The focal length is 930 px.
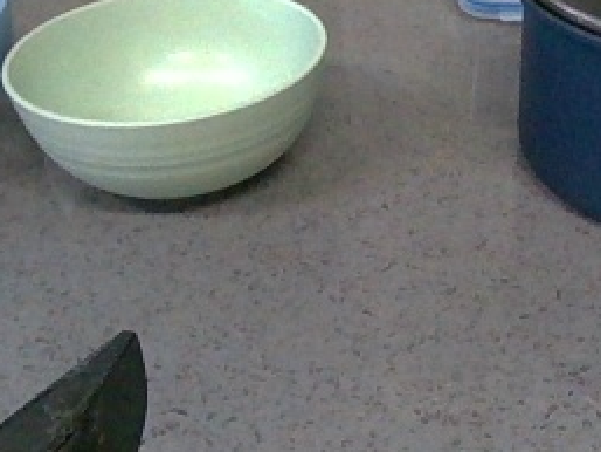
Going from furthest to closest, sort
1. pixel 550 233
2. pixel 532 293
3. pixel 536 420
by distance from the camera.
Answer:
pixel 550 233 → pixel 532 293 → pixel 536 420

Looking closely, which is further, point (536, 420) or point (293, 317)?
point (293, 317)

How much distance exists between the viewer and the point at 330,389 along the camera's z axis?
0.308m

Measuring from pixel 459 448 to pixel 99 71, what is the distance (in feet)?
0.835

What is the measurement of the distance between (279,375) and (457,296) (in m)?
0.071

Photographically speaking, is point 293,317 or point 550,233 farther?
point 550,233

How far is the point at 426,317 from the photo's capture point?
13.07 inches

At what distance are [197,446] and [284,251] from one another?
9.8 cm

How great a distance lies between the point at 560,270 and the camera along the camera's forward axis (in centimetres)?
34.5

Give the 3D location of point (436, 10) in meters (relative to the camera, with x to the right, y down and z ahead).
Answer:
(0.083, -0.131, 0.556)

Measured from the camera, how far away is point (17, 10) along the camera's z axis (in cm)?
59.7

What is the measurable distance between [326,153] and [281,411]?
15.5 centimetres

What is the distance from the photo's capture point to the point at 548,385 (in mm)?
298

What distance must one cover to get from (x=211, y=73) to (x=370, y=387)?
0.213 meters

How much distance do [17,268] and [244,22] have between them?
16.0 centimetres

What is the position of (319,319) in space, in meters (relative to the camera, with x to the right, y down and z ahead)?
(0.007, 0.033, 0.337)

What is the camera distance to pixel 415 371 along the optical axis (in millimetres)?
311

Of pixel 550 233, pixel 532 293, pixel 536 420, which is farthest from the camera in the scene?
pixel 550 233

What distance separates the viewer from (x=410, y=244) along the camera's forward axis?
36.6 cm

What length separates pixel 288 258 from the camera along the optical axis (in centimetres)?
36.6

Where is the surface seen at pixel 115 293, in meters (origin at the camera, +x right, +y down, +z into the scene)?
(-0.067, 0.024, 0.359)

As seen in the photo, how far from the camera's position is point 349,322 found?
334 mm

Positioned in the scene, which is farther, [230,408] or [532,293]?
[532,293]
